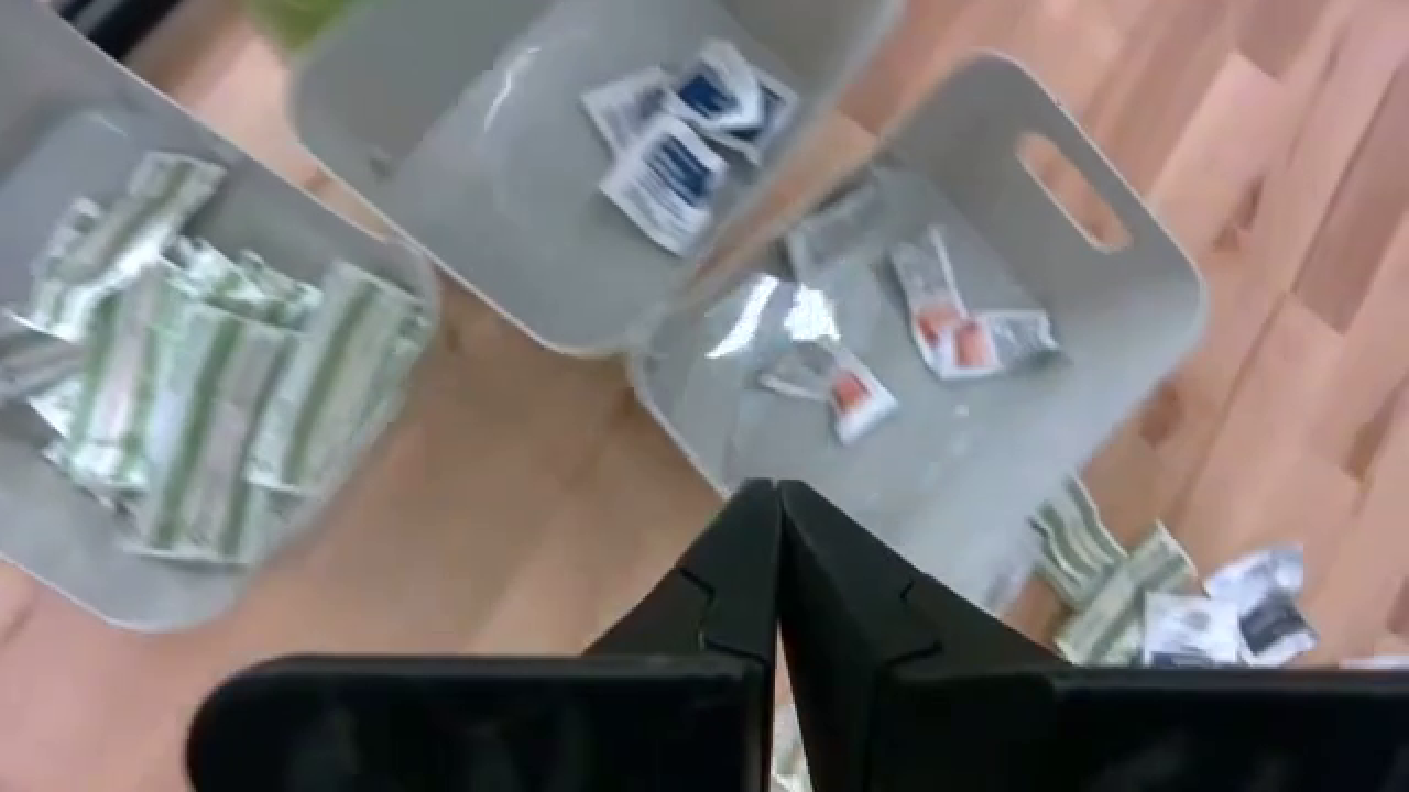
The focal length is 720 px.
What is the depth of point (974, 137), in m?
0.300
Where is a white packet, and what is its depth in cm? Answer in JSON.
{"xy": [663, 183], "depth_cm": 30.8}
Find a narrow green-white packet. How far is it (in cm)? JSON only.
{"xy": [203, 513], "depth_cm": 25.6}
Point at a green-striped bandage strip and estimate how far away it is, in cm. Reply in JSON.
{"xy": [1097, 636], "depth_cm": 32.4}
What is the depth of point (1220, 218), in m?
0.370
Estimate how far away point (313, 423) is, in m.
0.273
